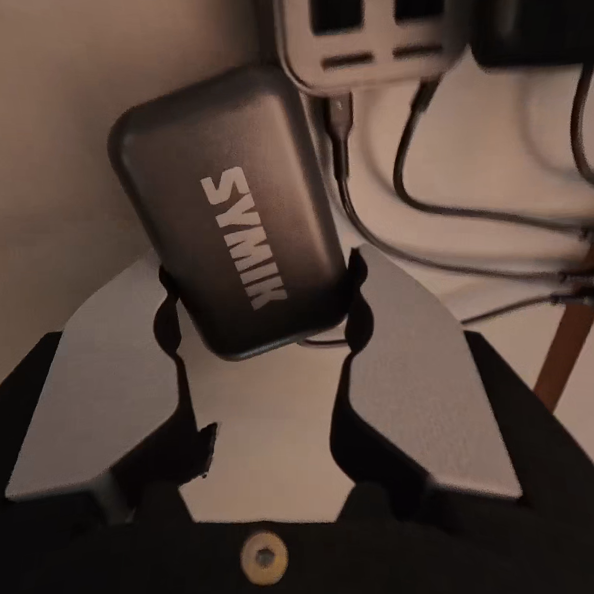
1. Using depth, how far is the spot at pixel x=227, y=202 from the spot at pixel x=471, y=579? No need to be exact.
Approximately 8 cm
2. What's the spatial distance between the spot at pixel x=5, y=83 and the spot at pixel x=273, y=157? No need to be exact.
Approximately 10 cm
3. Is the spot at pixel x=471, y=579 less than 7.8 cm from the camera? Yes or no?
Yes
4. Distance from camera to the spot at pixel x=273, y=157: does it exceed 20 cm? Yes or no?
No
